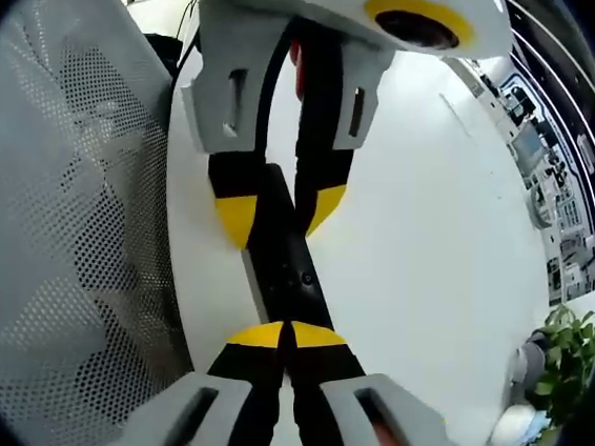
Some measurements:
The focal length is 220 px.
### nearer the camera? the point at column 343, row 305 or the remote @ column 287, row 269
The remote @ column 287, row 269

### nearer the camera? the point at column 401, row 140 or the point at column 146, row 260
The point at column 146, row 260

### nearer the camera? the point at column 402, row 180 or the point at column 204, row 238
The point at column 204, row 238

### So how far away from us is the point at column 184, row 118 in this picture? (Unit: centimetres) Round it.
16 centimetres

